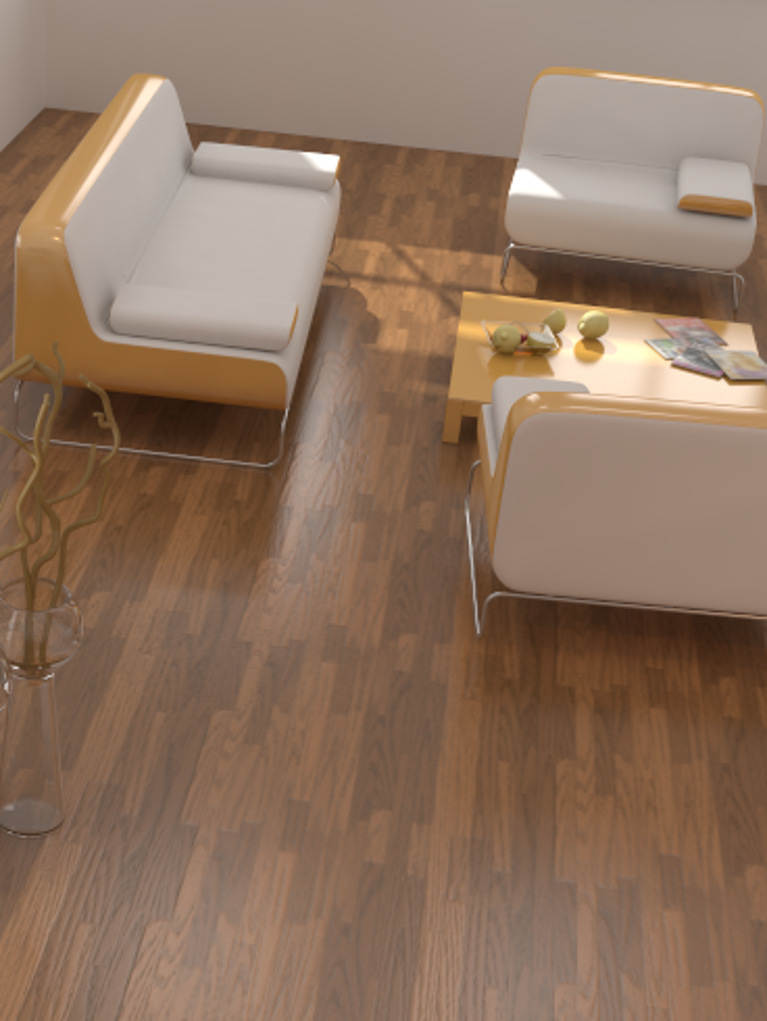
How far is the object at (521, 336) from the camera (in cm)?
606.7
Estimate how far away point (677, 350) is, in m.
6.169
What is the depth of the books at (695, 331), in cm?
631.2
